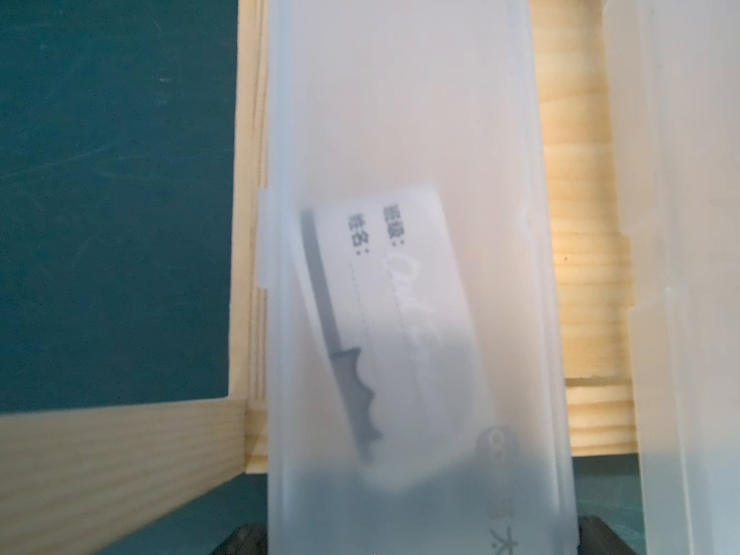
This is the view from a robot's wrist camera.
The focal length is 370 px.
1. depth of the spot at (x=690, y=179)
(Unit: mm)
105 millimetres
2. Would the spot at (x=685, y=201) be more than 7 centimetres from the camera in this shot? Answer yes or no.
yes
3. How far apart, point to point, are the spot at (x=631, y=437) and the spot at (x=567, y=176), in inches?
3.3 inches
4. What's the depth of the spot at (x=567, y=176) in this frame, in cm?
12.3 centimetres
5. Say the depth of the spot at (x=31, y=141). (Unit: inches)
6.4 inches
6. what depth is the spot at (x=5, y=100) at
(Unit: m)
0.167 metres
